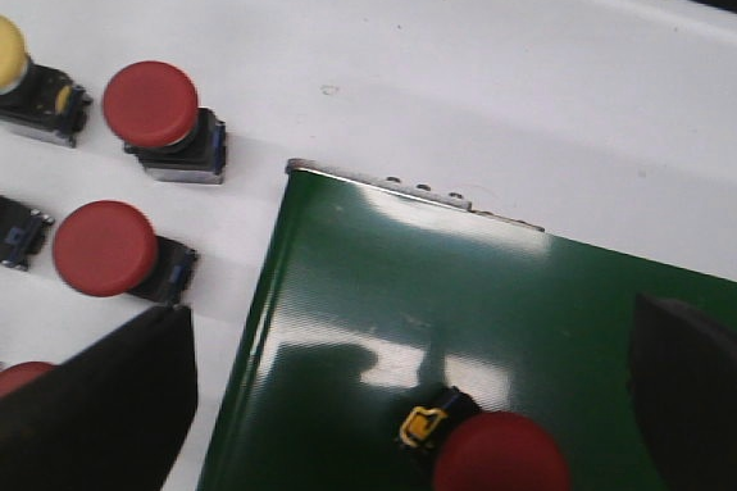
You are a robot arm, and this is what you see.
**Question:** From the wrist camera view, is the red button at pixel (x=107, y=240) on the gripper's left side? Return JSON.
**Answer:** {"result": true}

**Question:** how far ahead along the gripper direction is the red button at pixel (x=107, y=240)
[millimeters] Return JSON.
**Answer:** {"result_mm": 128}

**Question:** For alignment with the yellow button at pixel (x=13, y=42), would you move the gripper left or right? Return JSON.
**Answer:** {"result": "left"}

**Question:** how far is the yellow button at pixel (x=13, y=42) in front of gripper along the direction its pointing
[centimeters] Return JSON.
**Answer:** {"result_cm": 17.0}

